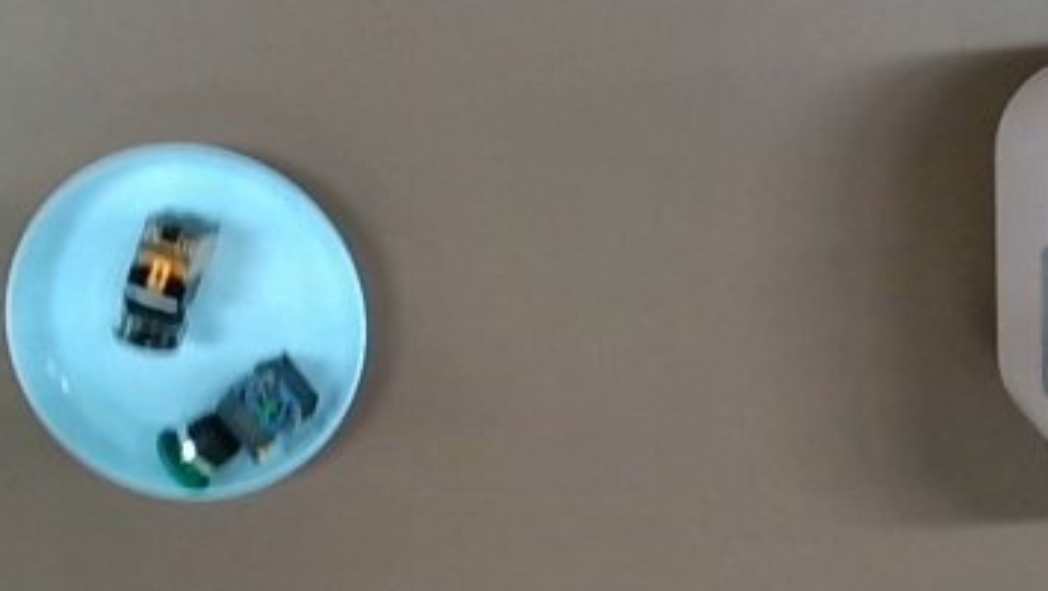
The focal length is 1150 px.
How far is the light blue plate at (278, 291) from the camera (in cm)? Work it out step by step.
True span ≈ 18.4 cm
Edge pixels: (7, 322), (364, 322)
Apparent span = 364 − 7 = 357 px
Distance from the camera = focal length × true span / apparent span = 1150 × 18.4 / 357 = 59.3 cm
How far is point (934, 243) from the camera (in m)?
0.594
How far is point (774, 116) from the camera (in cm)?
58.2
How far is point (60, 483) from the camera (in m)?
0.616
